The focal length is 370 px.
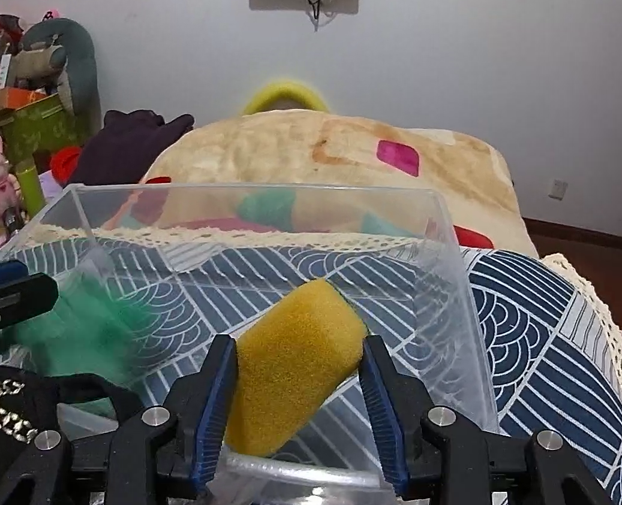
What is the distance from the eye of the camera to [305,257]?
26.4 cm

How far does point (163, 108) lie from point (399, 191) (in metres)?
1.565

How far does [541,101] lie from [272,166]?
51.24 inches

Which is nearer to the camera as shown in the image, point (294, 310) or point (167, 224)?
point (294, 310)

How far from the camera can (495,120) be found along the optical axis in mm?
1336

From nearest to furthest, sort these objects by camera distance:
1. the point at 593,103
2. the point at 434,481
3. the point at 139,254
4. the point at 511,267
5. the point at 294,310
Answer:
the point at 434,481 < the point at 294,310 < the point at 511,267 < the point at 139,254 < the point at 593,103

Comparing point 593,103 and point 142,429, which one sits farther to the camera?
point 593,103

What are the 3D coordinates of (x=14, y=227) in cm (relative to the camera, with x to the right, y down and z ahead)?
(-74.4, -6.6, 71.5)

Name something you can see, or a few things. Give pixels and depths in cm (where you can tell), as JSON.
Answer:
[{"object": "clear plastic box", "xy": [450, 292]}, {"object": "yellow sponge", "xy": [300, 363], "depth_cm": 10.4}]

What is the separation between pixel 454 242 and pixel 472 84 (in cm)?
140.8

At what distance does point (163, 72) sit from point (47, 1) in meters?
0.803

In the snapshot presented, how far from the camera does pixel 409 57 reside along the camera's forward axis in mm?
1246

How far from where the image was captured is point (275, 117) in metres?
0.726

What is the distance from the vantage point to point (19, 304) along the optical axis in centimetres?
12.1

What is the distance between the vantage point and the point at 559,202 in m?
1.490

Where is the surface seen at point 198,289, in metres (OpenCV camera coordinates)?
(-0.077, 0.025, 0.247)

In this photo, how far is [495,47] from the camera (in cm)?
115.6

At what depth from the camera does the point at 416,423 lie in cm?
7.5
